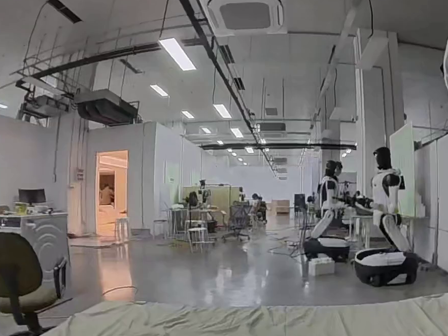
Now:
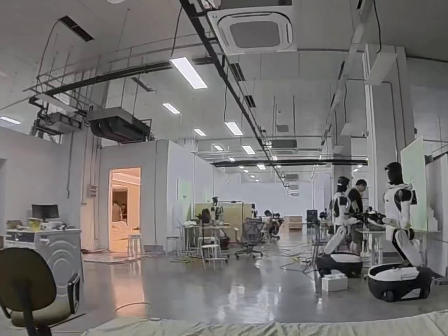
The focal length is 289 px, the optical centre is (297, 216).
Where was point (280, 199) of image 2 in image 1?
[268, 183]
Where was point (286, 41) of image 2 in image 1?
[276, 24]
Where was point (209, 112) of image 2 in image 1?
[197, 94]
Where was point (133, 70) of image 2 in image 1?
[121, 51]
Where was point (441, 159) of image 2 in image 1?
[430, 145]
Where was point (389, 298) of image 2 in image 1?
[375, 283]
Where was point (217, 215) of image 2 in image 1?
[204, 199]
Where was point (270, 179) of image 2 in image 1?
[258, 162]
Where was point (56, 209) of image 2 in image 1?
[42, 193]
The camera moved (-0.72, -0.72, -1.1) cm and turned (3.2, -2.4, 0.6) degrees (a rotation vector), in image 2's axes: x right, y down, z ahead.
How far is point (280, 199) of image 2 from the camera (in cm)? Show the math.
Same point in image 1: (268, 183)
Lens distortion: small
With the camera's turn undone = (268, 183) rotated by (-3.2, 2.4, -0.6) degrees = (280, 200)
Shift in y = 200 - 199 = 1 px, too small to triangulate
Estimated depth ≈ 771.7 cm
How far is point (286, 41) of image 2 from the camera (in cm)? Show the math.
Same point in image 1: (276, 24)
Lens distortion: too large to triangulate
Estimated depth ≈ 338.6 cm
